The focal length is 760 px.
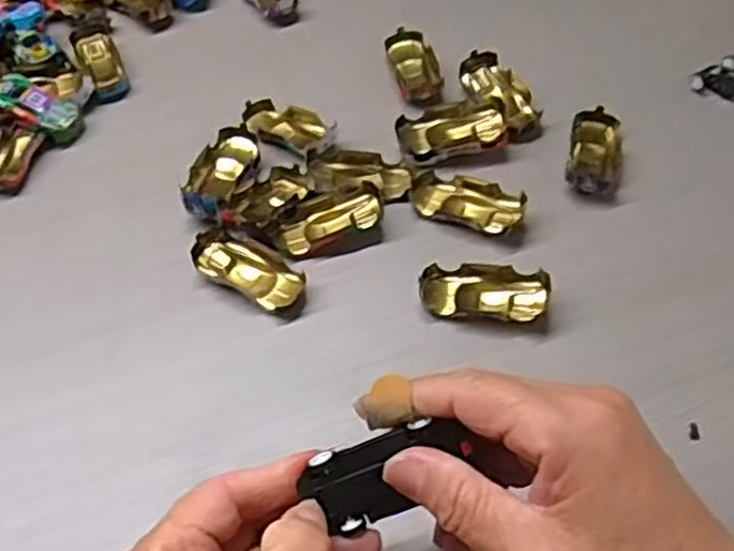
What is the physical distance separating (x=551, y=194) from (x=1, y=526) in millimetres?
336

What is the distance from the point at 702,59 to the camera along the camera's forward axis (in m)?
0.520

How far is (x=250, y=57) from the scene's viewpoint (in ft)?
1.749

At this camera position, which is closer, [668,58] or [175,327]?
[175,327]

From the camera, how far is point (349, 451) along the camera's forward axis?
274mm

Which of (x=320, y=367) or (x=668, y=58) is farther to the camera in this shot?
(x=668, y=58)

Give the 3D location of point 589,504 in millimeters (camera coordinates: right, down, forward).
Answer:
(68, 70, 236)

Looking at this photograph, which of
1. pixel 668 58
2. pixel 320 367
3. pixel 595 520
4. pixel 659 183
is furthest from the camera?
pixel 668 58

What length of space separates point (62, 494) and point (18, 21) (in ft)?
1.131

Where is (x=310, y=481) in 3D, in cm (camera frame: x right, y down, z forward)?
(-2.1, 7.5, 27.5)

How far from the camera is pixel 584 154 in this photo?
1.541ft

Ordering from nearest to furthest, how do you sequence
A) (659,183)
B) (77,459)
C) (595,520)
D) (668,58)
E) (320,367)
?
(595,520)
(77,459)
(320,367)
(659,183)
(668,58)

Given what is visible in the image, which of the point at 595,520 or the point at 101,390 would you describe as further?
the point at 101,390

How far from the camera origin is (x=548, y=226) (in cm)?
43.4

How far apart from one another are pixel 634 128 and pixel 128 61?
343 millimetres

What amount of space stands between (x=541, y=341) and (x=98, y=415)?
22.3cm

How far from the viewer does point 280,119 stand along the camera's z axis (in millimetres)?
489

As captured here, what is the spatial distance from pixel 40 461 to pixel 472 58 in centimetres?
35.0

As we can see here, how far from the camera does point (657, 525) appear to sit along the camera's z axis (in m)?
0.235

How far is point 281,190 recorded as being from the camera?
0.455 metres

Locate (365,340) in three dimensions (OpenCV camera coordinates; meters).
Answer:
(-0.001, 0.033, 0.392)

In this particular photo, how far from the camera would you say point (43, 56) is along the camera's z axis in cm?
50.7

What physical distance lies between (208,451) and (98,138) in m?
0.244
